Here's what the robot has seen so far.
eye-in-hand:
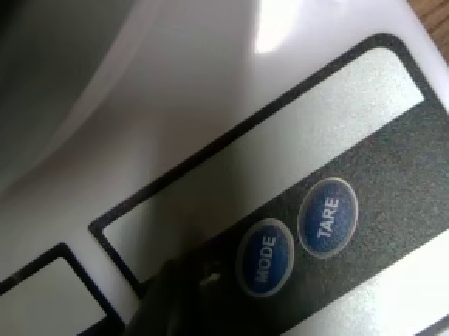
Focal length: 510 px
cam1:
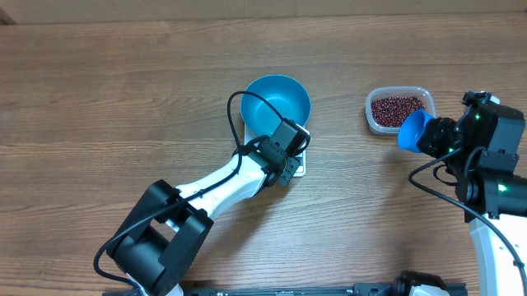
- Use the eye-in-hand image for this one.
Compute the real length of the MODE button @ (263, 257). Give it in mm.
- Approximately 15 mm
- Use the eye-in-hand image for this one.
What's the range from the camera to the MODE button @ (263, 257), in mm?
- Approximately 96 mm
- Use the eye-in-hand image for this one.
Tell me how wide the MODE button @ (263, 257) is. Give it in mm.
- Approximately 10 mm
